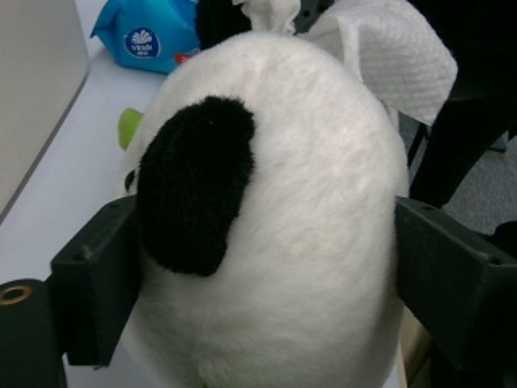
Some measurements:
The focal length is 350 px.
If someone slid the white plush seen at column 285, row 322 over to the wipe seen at column 144, row 29, would it travel up or down in the frame?
A: up
B: down
A
Taking the white plush seen at column 285, row 322 as the reference point, is the black ear seen at column 197, row 159 to the right or to the left in the picture?
A: right
B: left
B
Pick up or down. In the frame, which way is the black ear seen at column 197, row 159 from the wipe seen at column 144, row 29?
A: down
B: up
A
Pick right or left: which side of the white plush seen at column 285, row 322 is the wipe seen at column 144, row 29 on in the image?
A: right
B: left
B
Look at the wipe seen at column 144, row 29. Is the white plush seen at column 285, row 322 closer to the camera than that, or farther?
A: farther
B: closer
B
With the wipe seen at column 144, row 29 as the destination, does the black ear seen at column 197, row 159 travel closer to the camera or farther from the camera?
A: farther
B: closer
A
Does the black ear seen at column 197, row 159 come in wider than 4 cm?
A: Yes
B: No
B
